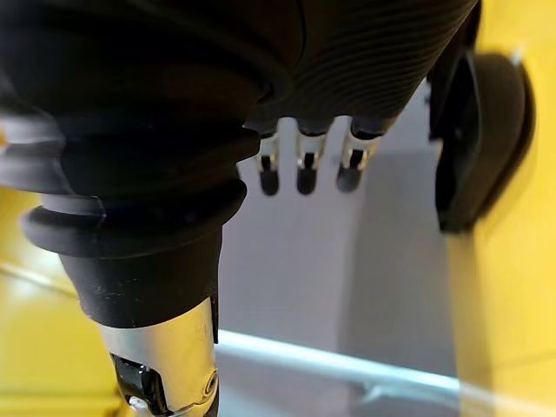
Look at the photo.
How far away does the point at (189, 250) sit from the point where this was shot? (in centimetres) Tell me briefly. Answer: About 6.9 centimeters.
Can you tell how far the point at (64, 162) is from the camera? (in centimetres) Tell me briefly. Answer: 4.8 centimeters.
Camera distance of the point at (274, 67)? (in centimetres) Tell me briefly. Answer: 6.1 centimeters from the camera.
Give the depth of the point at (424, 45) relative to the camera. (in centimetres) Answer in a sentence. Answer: The point at (424, 45) sits about 6.6 centimeters away.
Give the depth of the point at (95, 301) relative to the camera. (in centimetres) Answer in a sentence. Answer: It's roughly 7.1 centimeters from the lens.
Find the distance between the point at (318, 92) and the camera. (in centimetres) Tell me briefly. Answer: About 8.3 centimeters.
